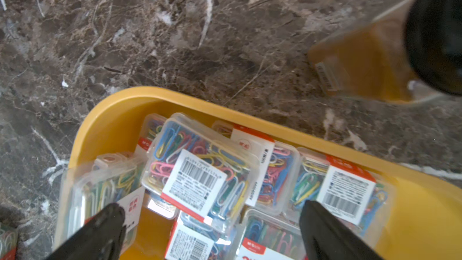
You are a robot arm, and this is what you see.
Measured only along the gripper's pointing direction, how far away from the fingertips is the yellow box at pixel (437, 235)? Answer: 0.5 in
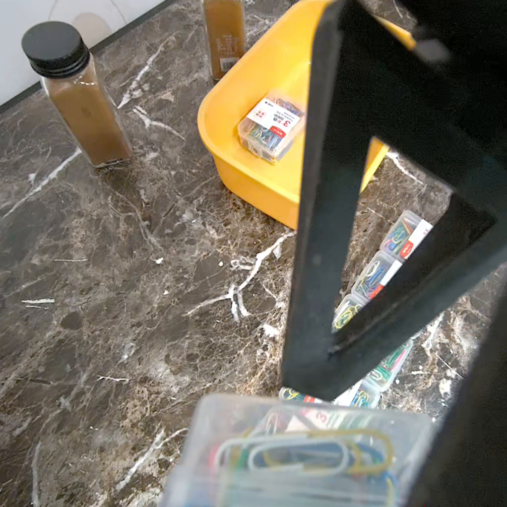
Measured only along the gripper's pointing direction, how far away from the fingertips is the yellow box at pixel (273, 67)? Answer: 14.6 in
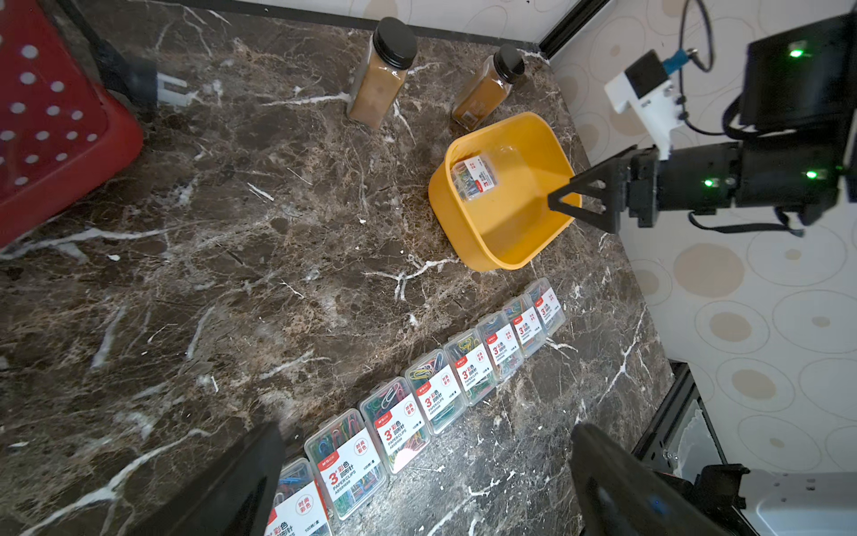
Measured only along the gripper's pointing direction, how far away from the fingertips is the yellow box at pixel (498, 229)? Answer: 14.1 in
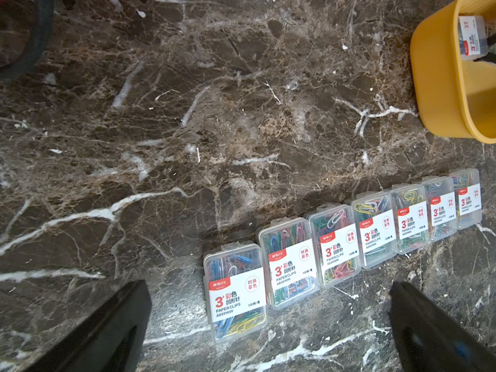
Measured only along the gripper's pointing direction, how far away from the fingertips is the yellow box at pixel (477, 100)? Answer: 11.7 in
